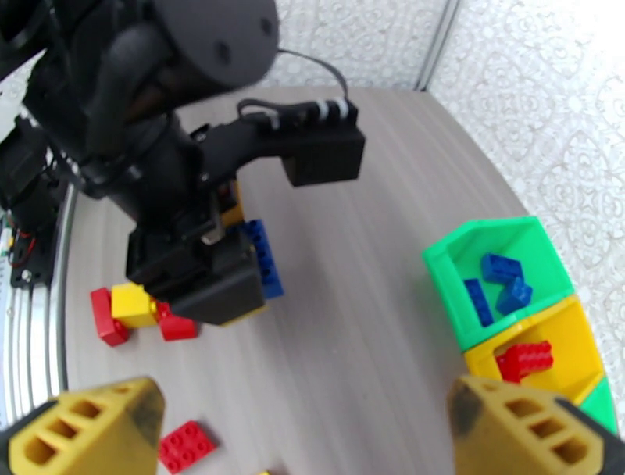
Input: To line up the gripper with the yellow brick at x=133, y=305, which way, left or right, should the gripper be moved in the camera's view?
Output: left
Input: Which side of the image is free of the red lego at x=112, y=330, right or left?
Output: right
